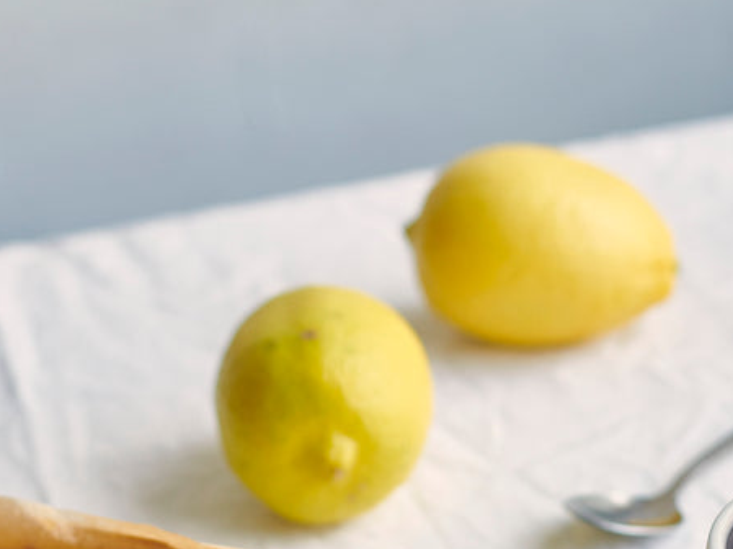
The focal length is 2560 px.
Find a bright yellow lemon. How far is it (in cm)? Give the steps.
Location: (539, 247)
Edge pixels: (405, 229), (676, 263)
Apparent size = sqrt((676 - 405)**2 + (263 - 229)**2) = 273 px
True size ~ 8.6 cm
Depth = focal length * true size / apparent size = 2560 * 8.6 / 273 = 80.6 cm
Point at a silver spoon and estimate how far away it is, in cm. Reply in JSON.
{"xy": [666, 500], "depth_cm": 74.0}
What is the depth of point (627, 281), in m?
0.808
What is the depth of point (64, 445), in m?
0.798
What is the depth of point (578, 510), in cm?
73.7
